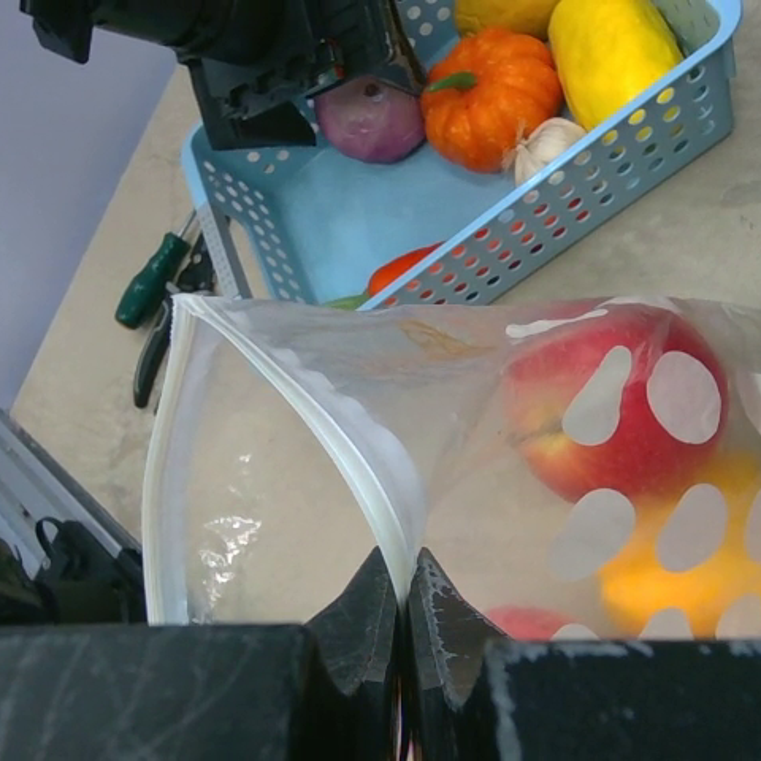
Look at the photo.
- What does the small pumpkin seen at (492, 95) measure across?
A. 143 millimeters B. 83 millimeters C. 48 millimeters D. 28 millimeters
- B
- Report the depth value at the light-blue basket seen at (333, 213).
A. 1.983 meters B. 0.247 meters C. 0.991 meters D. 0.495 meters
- D
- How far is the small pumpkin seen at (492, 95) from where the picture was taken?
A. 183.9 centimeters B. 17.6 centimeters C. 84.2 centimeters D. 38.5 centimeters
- D
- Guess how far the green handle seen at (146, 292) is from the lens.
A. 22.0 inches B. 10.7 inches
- A
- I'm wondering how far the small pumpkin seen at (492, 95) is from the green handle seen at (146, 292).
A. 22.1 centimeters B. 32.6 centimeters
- B
